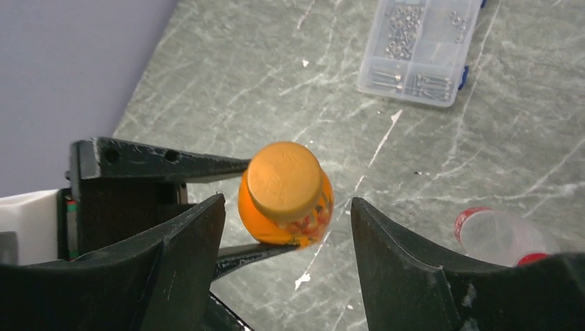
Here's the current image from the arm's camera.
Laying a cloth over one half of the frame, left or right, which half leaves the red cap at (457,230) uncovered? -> Left.
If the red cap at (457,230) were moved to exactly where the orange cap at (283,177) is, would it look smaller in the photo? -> No.
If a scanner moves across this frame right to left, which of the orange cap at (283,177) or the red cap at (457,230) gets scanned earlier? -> The red cap.
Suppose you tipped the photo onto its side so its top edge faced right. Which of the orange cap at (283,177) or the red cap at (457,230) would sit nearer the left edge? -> The red cap.
